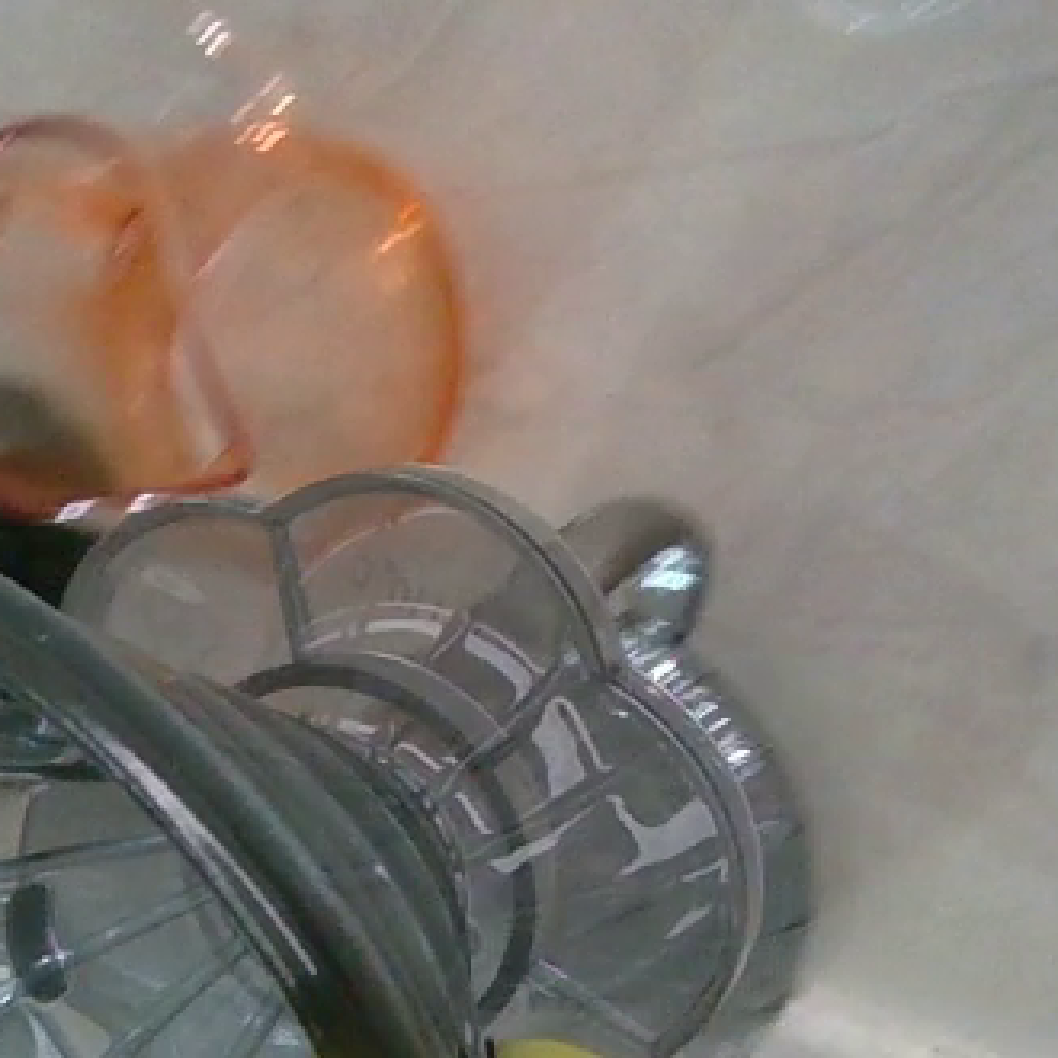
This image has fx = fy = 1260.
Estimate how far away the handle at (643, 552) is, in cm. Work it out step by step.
Actual span ≈ 3.3 cm
Opposite edges: (612, 500), (690, 629)
Span in the image = √((690 - 612)² + (629 - 500)²) = 151 px
Distance = focal length × actual span / span in the image = 1260 × 3.3 / 151 = 27.5 cm
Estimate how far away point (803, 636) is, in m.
0.258
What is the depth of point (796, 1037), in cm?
26.6
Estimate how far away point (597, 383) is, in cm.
27.6
